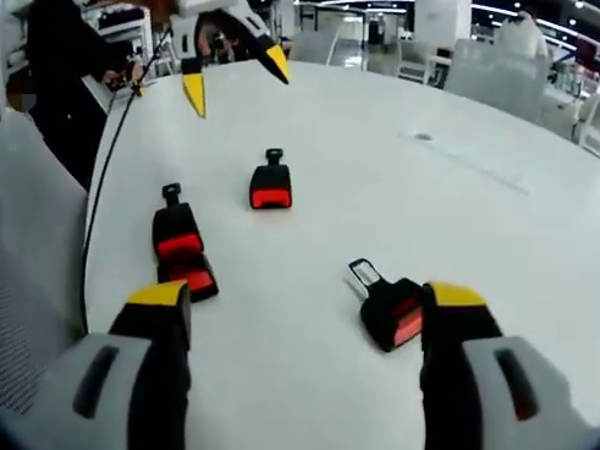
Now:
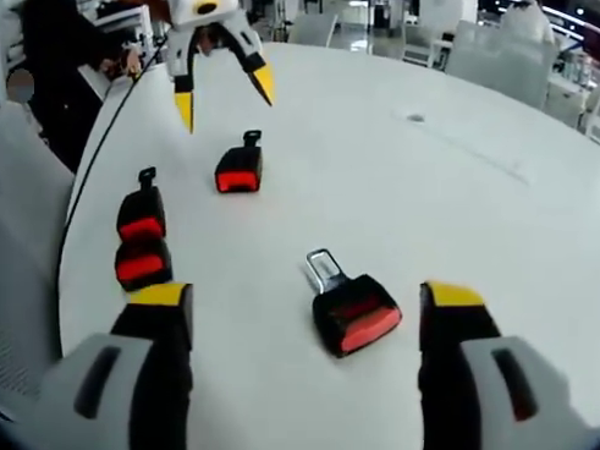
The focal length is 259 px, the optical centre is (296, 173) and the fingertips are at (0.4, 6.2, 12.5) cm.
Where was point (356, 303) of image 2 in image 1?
[398, 304]
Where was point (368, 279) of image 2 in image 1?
[407, 282]
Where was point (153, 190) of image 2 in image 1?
[184, 206]
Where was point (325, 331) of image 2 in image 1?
[373, 331]
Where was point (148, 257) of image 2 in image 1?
[196, 273]
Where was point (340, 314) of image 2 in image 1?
[387, 314]
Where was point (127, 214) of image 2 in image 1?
[163, 231]
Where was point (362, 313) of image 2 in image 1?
[406, 311]
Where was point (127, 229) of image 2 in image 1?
[165, 246]
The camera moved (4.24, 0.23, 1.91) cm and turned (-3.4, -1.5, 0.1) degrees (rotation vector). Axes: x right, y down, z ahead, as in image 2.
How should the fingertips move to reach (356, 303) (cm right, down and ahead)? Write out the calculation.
Same point in image 1: (398, 304)
Lens distortion: too large to triangulate
Estimated depth ≈ 14.5 cm
Right of the camera ≈ 3.8 cm
Down from the camera ≈ 8.2 cm
Offset = (right, down, depth) - fingertips = (3.8, 8.2, 14.5) - (0.4, 6.2, 12.5) = (3.4, 2.0, 2.0) cm
Would the fingertips close on that exact spot? no
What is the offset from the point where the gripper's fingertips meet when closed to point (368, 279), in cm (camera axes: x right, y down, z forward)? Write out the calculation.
Same point in image 1: (407, 282)
Lens distortion: too large to triangulate
Estimated depth ≈ 16.3 cm
Right of the camera ≈ 5.0 cm
Down from the camera ≈ 7.3 cm
Offset = (right, down, depth) - fingertips = (5.0, 7.3, 16.3) - (0.4, 6.2, 12.5) = (4.6, 1.1, 3.8) cm
Would the fingertips close on that exact spot? no
